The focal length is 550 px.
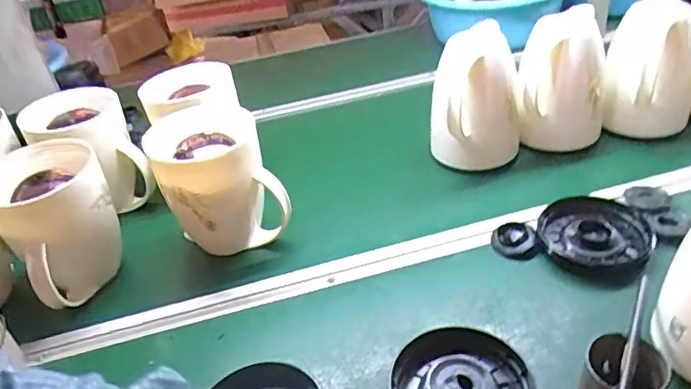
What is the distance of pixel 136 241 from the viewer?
790mm

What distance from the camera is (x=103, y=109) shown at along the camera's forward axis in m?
0.748

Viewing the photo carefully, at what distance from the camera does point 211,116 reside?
28.60 inches

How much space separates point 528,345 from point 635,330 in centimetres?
11.6

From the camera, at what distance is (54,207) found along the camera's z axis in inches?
24.98

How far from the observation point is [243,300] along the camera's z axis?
0.704 metres

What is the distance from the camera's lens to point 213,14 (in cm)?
139.7

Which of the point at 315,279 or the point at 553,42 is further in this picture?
the point at 553,42

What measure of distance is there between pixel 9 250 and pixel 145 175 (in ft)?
0.780

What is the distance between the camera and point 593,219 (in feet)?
2.434

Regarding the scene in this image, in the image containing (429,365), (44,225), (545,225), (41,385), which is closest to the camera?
(41,385)

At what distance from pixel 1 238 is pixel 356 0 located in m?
1.677

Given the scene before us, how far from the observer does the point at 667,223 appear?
2.365ft

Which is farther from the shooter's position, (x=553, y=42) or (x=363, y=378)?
(x=553, y=42)

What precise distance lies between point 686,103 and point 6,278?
1.023m

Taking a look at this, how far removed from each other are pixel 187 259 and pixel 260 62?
1.539 feet

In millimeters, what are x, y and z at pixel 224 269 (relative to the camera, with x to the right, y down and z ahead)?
(-169, 104, 772)

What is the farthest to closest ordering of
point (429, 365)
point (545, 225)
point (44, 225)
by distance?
point (545, 225), point (44, 225), point (429, 365)

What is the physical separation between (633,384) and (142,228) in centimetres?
64.7

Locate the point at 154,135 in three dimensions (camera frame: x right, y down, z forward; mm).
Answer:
(-249, -77, 723)

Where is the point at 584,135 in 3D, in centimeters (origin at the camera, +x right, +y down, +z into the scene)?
(38.5, -9.4, 89.4)

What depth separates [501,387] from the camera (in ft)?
1.792
